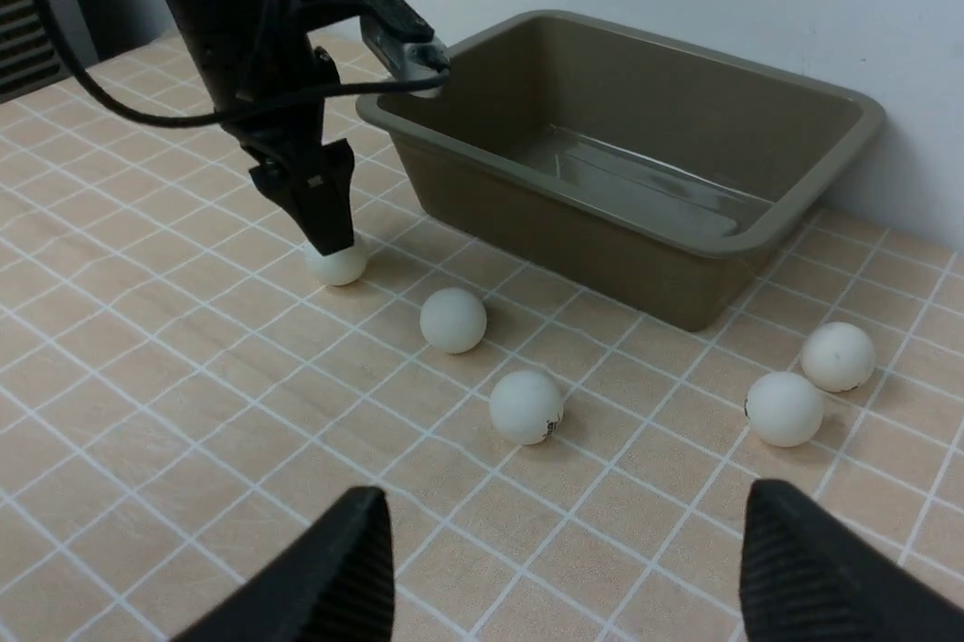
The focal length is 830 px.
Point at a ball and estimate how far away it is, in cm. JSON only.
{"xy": [785, 401], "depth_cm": 42.7}
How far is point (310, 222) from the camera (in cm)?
47.7
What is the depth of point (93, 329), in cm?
52.2
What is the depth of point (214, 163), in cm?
67.1
